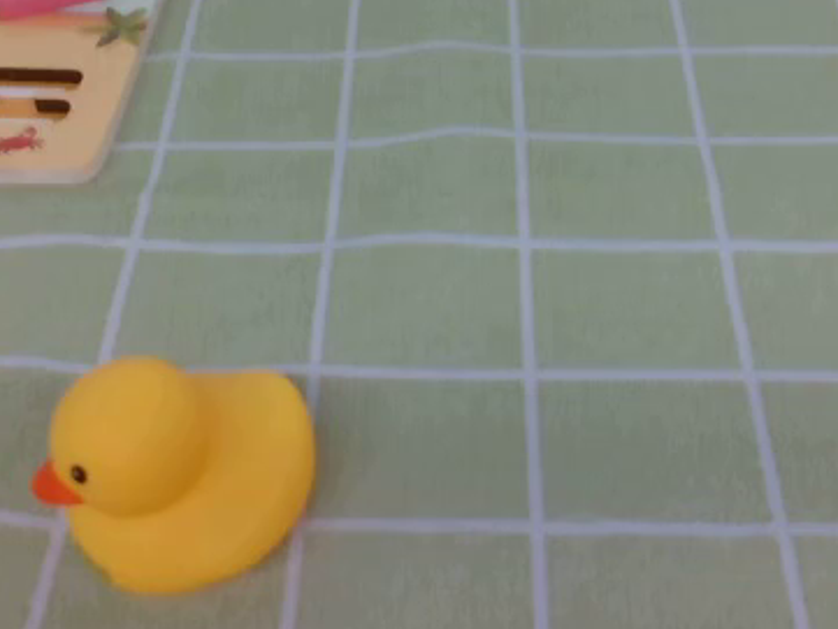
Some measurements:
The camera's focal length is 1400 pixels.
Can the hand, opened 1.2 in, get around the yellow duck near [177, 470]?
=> no
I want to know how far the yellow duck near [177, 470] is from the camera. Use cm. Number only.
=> 27
